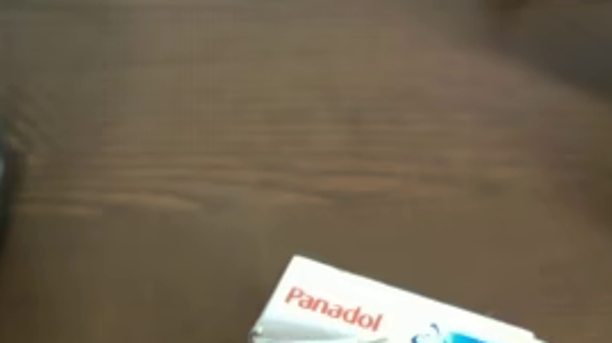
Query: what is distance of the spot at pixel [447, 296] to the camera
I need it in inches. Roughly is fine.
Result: 16
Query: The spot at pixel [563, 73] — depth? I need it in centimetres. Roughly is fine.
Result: 52
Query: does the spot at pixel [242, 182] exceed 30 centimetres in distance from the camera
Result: Yes.
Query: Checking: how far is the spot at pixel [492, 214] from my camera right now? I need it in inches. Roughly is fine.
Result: 17
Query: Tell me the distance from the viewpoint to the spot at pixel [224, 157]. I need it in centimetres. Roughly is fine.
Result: 46
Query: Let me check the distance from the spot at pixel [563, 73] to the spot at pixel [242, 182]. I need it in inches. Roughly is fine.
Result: 9
